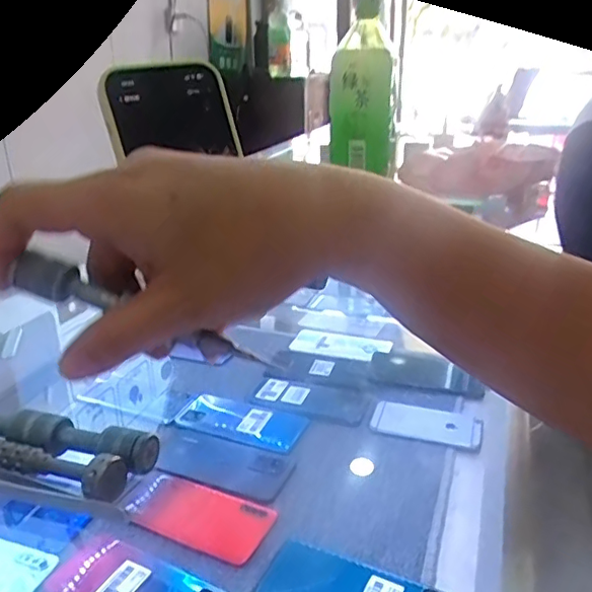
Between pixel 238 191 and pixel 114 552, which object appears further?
pixel 114 552

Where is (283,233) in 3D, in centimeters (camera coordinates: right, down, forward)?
(-0.4, -2.2, 20.6)

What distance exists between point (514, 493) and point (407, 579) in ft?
1.05

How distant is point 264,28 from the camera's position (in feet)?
8.69

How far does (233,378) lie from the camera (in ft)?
2.78

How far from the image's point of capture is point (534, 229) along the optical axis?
0.78 metres

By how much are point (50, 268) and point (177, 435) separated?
52.9cm

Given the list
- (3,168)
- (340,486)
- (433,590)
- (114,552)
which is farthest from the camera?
(3,168)

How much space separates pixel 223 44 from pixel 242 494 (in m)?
2.52

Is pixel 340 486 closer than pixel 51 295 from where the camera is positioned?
No

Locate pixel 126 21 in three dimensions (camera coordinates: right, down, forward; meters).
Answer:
(-0.612, -0.988, 2.116)

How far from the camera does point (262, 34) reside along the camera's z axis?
2.69 meters

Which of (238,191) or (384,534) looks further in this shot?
(384,534)

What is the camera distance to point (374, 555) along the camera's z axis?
0.54 meters

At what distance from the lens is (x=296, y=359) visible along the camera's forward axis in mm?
846

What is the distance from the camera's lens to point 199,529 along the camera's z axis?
569 millimetres

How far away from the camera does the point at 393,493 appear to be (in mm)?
613

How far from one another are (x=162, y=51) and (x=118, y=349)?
2.40 m

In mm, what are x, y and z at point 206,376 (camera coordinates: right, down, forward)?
(-130, 117, 838)

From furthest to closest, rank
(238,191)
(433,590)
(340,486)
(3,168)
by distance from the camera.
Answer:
(3,168)
(340,486)
(433,590)
(238,191)

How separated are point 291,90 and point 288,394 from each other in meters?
2.11

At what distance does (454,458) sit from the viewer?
66.7 cm

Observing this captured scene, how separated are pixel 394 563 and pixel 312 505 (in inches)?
4.11
